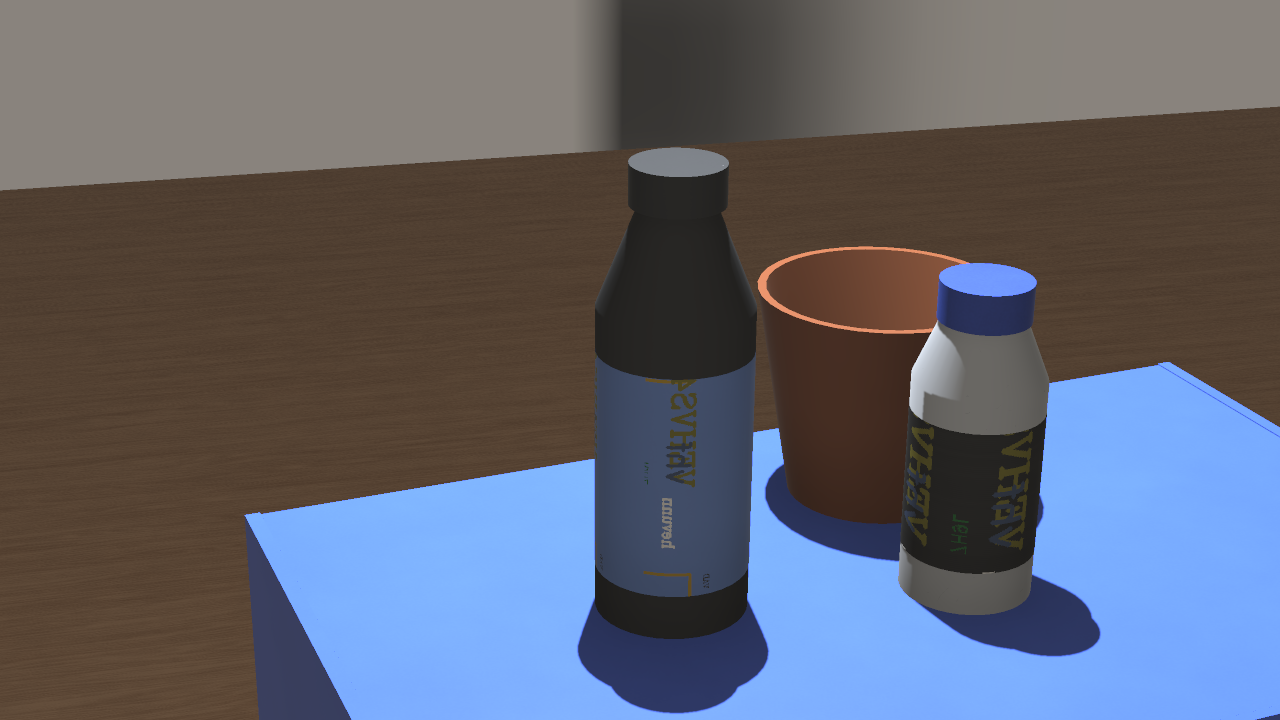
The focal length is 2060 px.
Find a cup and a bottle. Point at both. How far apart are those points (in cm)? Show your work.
Cup: pixel (848, 371), depth ≈ 69.1 cm
Bottle: pixel (975, 446), depth ≈ 64.0 cm
Difference in the image plane ≈ 4.1 cm
Depth difference = 69.1 - 64.0 = 5.1 cm
Straight-line distance = sqrt(difference in the image plane^2 + depth difference^2) = sqrt(4.1^2 + 5.1^2) = 6.5 cm
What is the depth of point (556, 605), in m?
0.67
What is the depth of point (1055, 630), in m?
0.65
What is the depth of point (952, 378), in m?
0.64
